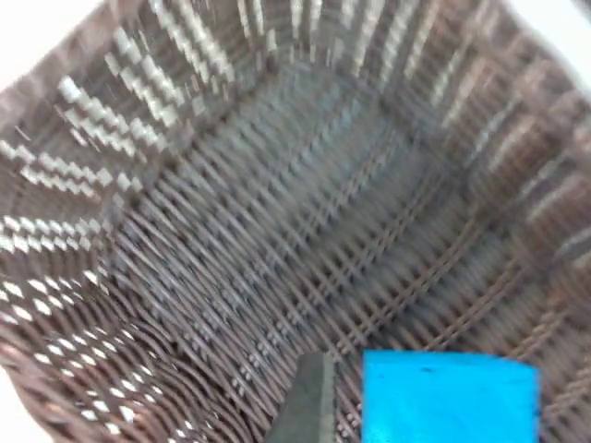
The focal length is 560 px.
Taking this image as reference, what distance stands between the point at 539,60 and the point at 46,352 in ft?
0.581

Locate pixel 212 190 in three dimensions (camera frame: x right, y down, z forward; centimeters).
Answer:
(-3.3, -1.9, 22.5)

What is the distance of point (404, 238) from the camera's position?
0.724 feet

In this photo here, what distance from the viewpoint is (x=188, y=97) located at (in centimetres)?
21.2

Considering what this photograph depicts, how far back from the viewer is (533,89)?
17.2 cm

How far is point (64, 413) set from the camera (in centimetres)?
17.7

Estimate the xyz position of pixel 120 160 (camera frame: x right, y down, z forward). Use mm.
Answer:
(-65, -29, 211)

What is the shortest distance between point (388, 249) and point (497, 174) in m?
0.048

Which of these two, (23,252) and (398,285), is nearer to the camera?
(23,252)

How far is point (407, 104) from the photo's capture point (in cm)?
21.6

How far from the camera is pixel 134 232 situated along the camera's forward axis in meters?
0.226

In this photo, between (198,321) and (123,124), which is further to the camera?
(198,321)

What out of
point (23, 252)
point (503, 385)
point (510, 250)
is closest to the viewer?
point (503, 385)

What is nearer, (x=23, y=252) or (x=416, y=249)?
(x=23, y=252)

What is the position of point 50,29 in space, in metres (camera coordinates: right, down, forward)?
(-0.103, -0.088, 0.241)

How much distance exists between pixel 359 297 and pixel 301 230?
0.115ft

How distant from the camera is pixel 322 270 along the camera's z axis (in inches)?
8.75

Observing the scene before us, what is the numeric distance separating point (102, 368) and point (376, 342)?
0.101m

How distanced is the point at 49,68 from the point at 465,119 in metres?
0.139

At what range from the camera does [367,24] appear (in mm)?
207

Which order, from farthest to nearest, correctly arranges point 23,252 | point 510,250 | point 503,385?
point 510,250
point 23,252
point 503,385

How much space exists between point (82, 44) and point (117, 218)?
72 mm

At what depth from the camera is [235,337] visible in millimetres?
223
